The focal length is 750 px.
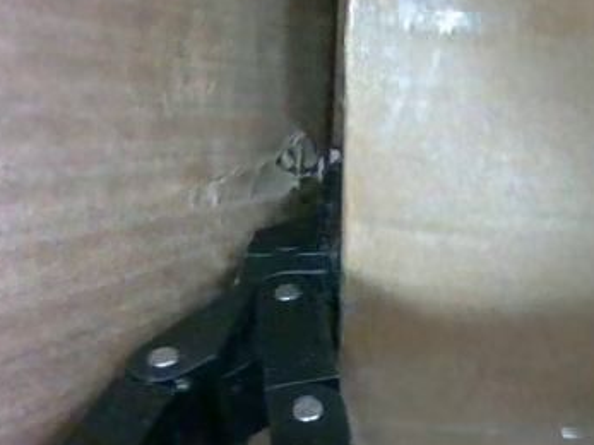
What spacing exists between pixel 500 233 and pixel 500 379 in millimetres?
25

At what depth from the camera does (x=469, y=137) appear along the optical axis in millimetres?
115

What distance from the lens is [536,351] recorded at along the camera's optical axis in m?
0.120

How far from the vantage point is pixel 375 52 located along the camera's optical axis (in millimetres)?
116

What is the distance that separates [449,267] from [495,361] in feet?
0.059

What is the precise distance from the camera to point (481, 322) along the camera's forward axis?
0.121 meters

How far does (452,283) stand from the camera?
0.397 ft

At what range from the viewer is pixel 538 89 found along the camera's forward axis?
0.111m

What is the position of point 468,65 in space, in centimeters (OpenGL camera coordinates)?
(2.7, 2.4, -11.3)

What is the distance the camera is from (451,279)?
12.1 centimetres

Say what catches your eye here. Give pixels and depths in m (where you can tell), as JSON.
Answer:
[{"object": "box", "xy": [490, 195], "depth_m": 0.116}, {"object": "carton wall", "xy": [29, 106]}]

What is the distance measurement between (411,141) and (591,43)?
0.032m

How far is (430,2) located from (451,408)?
0.067 meters

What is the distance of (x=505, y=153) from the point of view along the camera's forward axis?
0.114m

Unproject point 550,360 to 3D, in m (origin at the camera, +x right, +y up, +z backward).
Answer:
(0.042, -0.023, -0.120)
